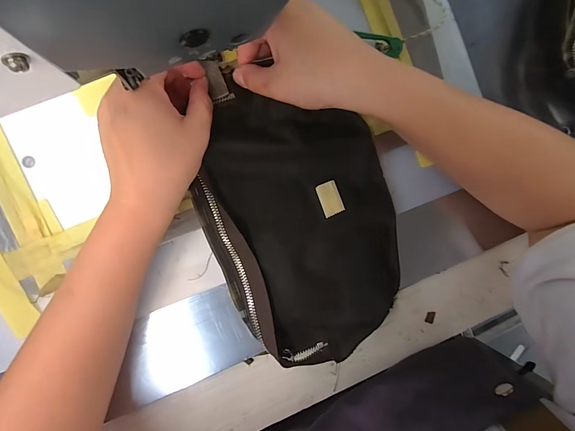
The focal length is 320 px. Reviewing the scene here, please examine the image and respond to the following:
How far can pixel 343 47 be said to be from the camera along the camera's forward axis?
0.709 feet

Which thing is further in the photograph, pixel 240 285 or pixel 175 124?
pixel 240 285

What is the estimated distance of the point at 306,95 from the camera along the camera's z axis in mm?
233

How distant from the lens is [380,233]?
0.954 ft

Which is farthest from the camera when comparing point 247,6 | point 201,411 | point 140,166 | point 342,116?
point 201,411

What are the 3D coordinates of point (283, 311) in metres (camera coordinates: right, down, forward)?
(-0.004, 0.084, 0.282)

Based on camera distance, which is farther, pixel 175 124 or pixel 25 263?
pixel 25 263

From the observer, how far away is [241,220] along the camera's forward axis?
0.281 m

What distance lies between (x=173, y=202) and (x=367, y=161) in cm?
16.2

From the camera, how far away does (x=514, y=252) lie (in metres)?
0.320

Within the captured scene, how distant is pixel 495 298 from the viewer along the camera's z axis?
1.048 ft

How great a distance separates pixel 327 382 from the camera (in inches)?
12.05

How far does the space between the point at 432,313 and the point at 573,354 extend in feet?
0.371

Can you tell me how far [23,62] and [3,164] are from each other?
0.626ft

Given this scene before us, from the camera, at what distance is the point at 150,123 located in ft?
0.732

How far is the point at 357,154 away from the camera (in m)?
0.278

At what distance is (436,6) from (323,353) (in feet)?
1.061

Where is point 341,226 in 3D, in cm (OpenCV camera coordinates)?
(4.8, 1.0, 28.8)

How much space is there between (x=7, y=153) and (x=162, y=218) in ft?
0.493

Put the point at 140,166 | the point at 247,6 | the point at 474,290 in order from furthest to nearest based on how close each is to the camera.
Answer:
the point at 474,290, the point at 140,166, the point at 247,6

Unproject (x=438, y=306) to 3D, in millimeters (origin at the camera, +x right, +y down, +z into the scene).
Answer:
(149, 90, 317)

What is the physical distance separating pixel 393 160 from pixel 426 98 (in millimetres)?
86
